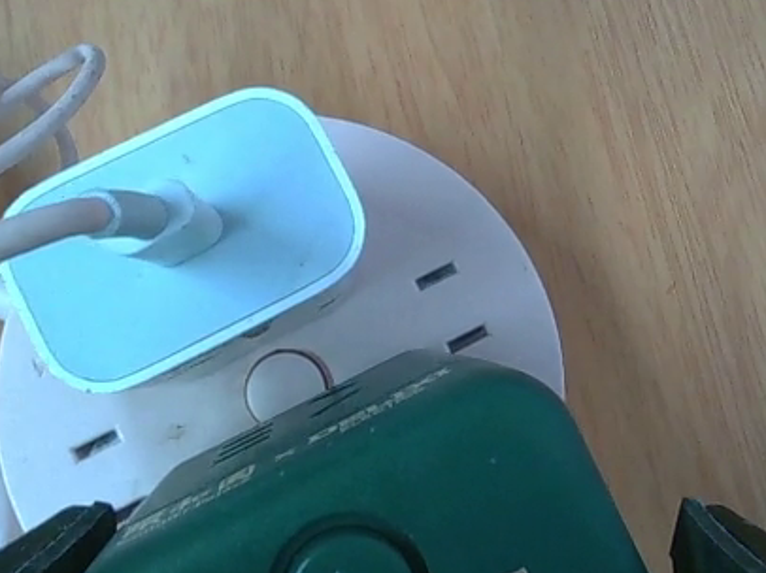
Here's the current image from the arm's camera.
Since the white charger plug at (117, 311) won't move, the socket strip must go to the left in the image to meet it.
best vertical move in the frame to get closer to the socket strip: up
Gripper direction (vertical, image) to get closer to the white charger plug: up.
